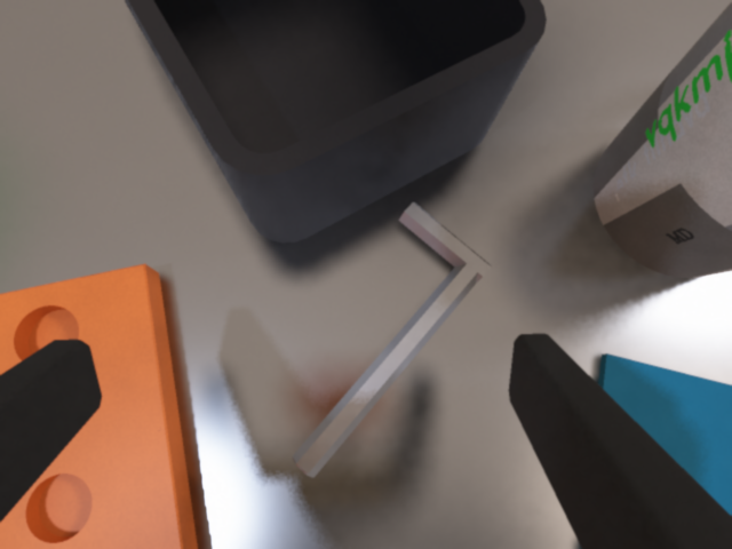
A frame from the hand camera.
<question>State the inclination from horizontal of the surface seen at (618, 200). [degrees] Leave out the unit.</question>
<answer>84</answer>
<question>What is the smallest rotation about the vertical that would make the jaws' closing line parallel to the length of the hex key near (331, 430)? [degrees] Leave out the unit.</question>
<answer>48</answer>
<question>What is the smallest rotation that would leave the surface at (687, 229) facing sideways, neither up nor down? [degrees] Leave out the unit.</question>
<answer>5</answer>
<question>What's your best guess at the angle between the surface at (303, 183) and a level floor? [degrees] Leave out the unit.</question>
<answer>90</answer>
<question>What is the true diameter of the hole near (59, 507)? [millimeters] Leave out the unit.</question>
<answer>17</answer>
